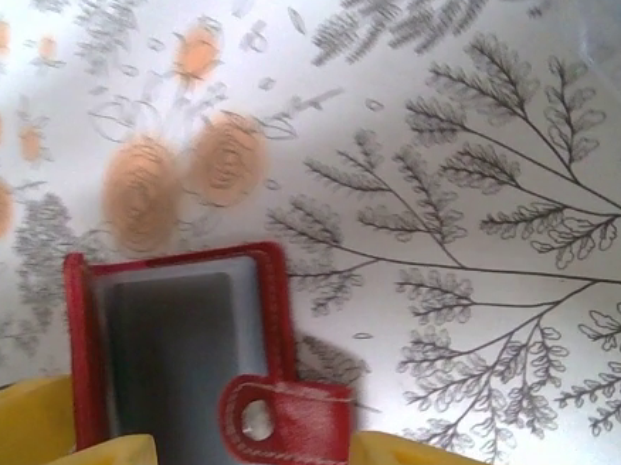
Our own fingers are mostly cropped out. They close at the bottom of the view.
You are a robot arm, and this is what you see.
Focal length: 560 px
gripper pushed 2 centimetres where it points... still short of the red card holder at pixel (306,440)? yes
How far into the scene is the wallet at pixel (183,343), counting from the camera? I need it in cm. 16.9 centimetres
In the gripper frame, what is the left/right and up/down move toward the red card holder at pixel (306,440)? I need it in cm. right 1.5 centimetres; down 3.6 centimetres
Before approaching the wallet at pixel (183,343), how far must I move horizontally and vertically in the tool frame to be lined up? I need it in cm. left 2.0 centimetres; down 2.6 centimetres
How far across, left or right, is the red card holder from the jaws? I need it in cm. right 1.5 centimetres
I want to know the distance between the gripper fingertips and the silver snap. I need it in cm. 5.7 centimetres
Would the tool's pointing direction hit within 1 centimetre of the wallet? no
